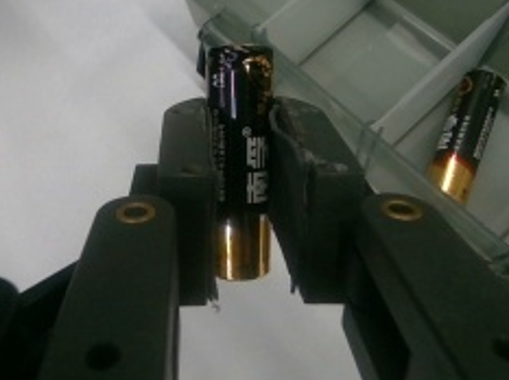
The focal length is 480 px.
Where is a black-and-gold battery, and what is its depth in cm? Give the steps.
Location: (239, 64)
Edges: (239, 46), (239, 278)
Size in the image = 278 − 46 = 232 px
Actual size ≈ 4.8 cm
Distance from the camera = focal length × actual size / size in the image = 480 × 4.8 / 232 = 9.9 cm
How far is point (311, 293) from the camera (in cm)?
8.3
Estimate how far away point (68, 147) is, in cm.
19.7
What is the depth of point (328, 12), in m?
0.17
